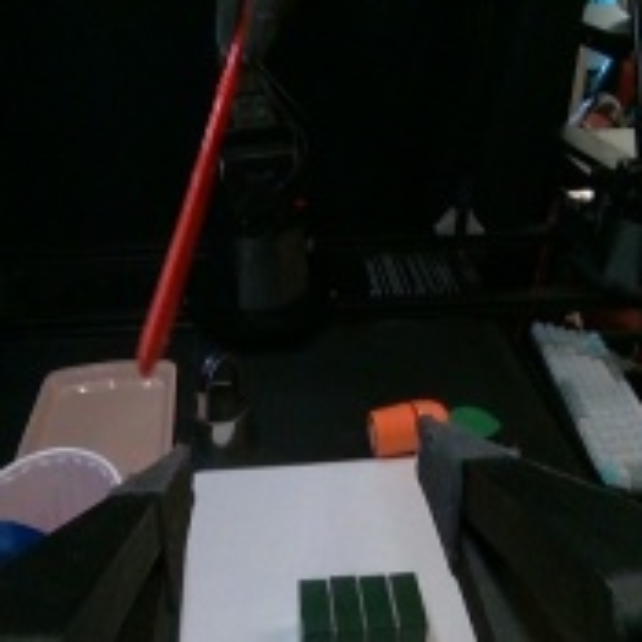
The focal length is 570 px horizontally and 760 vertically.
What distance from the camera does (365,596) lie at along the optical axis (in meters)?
0.42

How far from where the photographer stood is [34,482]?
15.63 inches

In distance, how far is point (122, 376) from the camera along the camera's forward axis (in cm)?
66.3

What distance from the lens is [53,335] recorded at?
0.73 metres

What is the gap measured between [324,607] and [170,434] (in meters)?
0.26

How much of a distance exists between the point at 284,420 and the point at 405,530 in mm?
177

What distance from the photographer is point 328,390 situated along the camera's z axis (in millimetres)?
670

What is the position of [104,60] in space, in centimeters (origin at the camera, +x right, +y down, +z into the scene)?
(-31.3, -28.1, 81.9)

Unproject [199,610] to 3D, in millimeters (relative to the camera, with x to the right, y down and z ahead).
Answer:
(-100, 179, 450)

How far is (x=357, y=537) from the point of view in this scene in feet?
1.67

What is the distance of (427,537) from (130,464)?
299 millimetres

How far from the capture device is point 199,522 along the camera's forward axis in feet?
1.68

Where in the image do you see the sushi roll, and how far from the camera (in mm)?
(365, 625), 399 mm

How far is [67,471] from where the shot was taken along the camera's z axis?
0.40 m

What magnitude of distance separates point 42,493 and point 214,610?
0.15 metres
